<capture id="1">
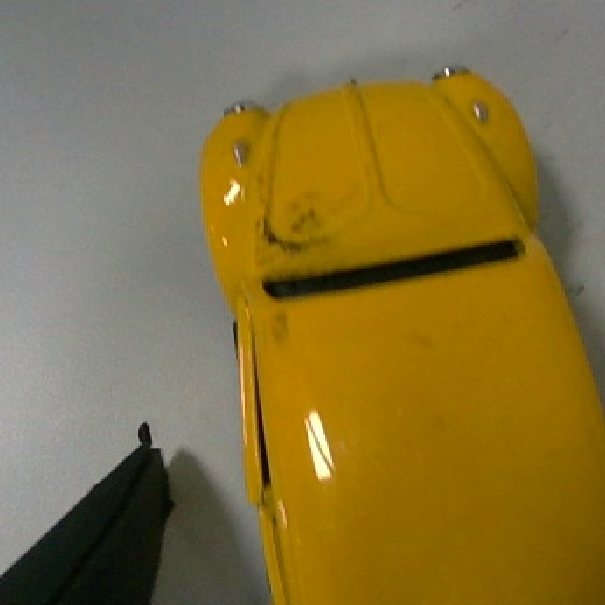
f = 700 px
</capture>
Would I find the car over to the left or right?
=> Right.
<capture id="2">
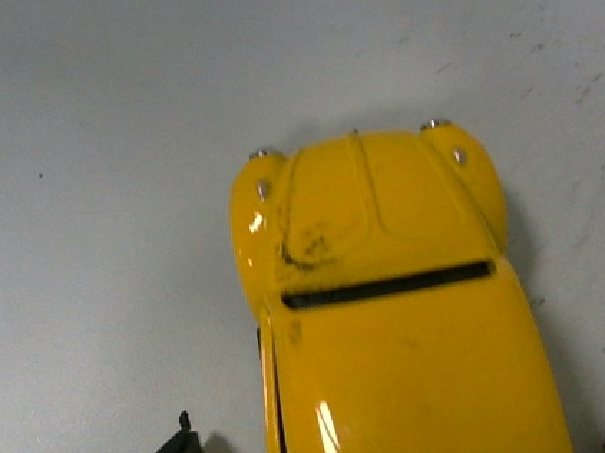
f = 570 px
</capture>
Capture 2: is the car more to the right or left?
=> Right.
